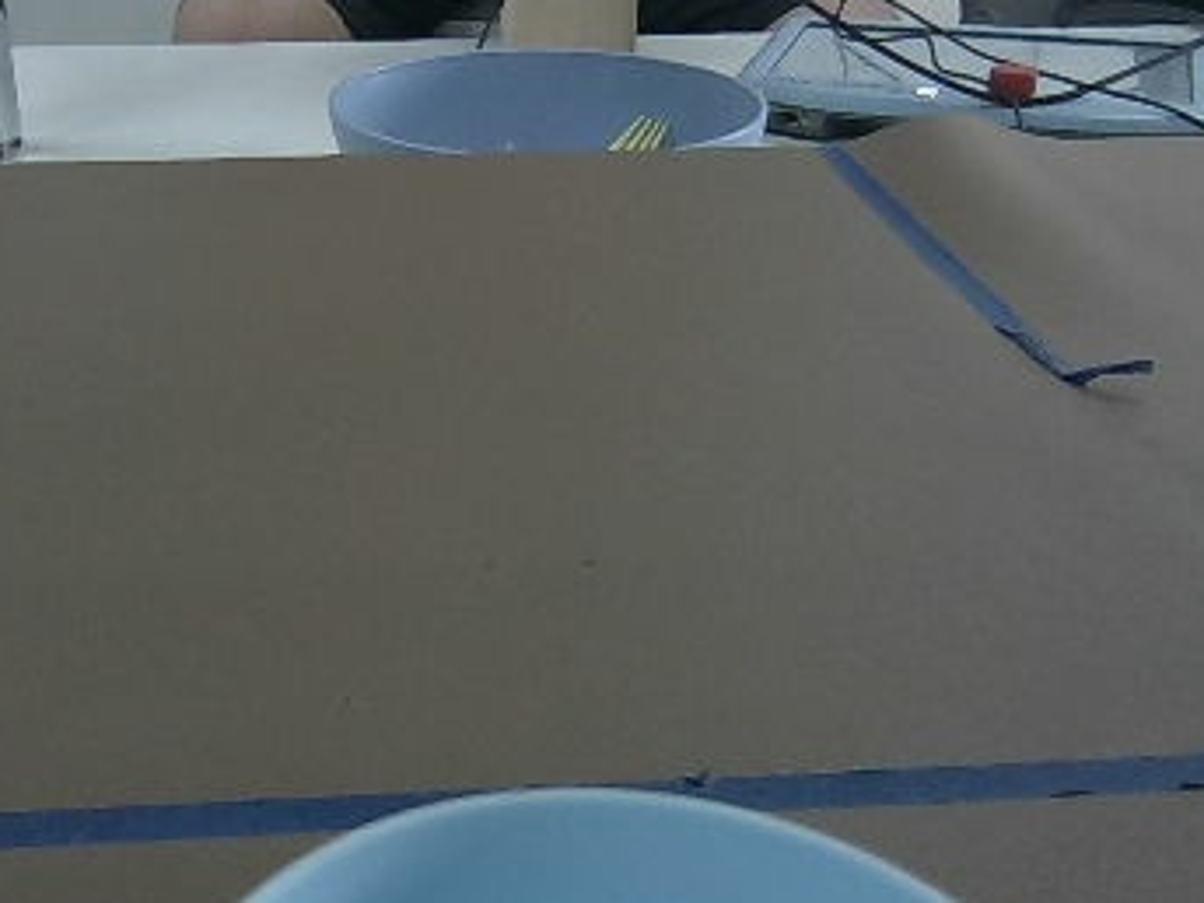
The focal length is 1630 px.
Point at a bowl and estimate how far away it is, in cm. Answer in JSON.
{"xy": [467, 99], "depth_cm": 80.5}
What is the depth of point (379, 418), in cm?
42.4
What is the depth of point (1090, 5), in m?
1.53
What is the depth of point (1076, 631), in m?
0.34
